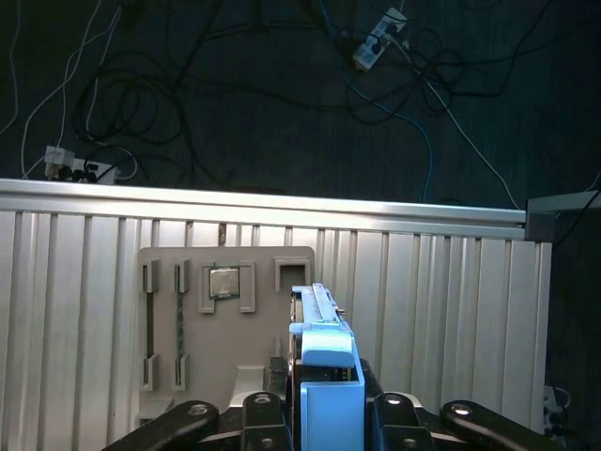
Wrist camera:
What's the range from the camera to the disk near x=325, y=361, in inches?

4.7

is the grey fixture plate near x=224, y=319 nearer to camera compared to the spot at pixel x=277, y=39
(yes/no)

Yes.

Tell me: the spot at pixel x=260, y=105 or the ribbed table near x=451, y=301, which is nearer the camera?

ribbed table near x=451, y=301

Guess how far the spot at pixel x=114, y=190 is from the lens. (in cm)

44.0

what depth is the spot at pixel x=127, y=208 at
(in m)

0.443

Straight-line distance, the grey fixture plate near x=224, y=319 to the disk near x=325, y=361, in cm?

34.0

